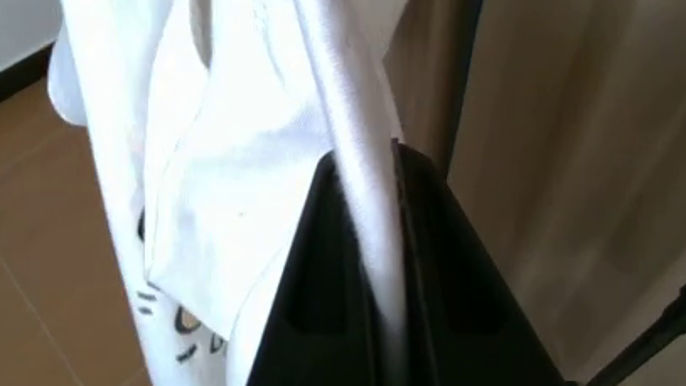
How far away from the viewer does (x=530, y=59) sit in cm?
72.5

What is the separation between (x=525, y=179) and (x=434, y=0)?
14.36 inches

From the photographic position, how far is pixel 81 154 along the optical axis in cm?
145.6

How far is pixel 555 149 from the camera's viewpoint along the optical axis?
0.821 m

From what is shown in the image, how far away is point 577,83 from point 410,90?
272mm

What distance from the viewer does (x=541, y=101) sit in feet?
2.563

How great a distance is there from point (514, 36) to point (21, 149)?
135.0 cm

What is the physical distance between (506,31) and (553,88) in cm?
11.9

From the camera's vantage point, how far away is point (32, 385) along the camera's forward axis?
1.143 metres

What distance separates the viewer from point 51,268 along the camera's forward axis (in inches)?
50.43

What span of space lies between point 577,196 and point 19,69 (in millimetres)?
1518

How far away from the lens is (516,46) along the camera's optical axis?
0.712 meters

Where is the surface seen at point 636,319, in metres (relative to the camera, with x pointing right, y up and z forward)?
(0.475, -0.204, 0.890)

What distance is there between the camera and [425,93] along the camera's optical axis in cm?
89.8

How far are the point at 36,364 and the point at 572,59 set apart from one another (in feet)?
3.926

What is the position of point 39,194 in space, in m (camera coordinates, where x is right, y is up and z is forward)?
(-0.788, -0.004, 1.389)

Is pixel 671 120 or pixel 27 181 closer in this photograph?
pixel 671 120

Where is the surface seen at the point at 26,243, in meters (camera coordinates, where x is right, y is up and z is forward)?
(-0.777, -0.124, 1.313)

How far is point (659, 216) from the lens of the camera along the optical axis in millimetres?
772
